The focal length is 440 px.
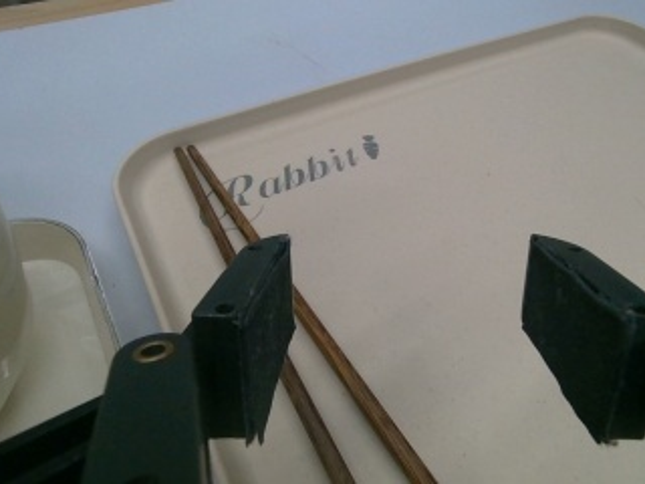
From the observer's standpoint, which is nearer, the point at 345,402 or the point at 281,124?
the point at 345,402

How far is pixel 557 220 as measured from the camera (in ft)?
0.660

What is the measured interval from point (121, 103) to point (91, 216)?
91mm

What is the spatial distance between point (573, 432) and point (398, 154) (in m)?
0.153

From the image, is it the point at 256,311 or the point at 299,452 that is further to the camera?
the point at 299,452

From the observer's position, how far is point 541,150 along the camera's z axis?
235mm

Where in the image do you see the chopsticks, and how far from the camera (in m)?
(321,341), 0.160 m

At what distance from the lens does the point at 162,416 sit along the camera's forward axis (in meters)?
0.054

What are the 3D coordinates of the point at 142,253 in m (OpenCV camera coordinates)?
(-0.071, 0.004, 0.181)

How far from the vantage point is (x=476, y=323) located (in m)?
0.168

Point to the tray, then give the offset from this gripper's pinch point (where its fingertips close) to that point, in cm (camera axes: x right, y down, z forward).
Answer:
[498, 152], offset (7.7, -5.7, 12.2)

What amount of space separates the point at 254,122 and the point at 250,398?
198mm

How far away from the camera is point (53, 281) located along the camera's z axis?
18.5 cm

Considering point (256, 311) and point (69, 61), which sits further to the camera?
point (69, 61)

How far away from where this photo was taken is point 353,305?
0.175 meters

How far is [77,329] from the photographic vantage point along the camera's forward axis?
171mm

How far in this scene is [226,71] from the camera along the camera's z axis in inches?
11.47

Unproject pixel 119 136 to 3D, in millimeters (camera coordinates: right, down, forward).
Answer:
(-110, -58, 250)

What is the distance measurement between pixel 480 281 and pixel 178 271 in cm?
12.7
